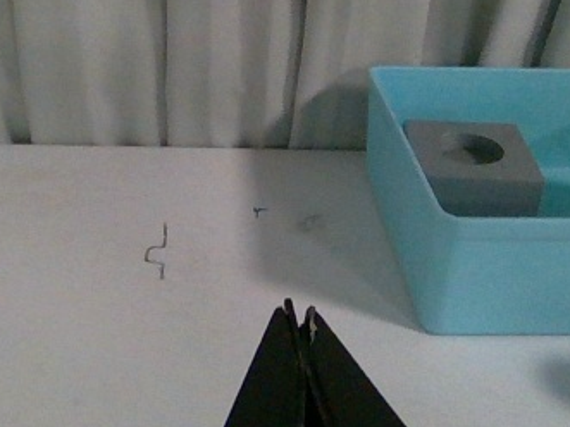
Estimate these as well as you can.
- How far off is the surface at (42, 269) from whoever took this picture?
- approx. 46.6 centimeters
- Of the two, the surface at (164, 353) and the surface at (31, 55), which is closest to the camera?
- the surface at (164, 353)
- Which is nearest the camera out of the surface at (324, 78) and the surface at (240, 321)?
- the surface at (240, 321)
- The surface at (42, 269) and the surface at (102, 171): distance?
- approx. 10.4 centimeters
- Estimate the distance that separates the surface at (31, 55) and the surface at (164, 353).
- approx. 30.9 centimeters
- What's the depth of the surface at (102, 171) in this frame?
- approx. 53.8 centimeters
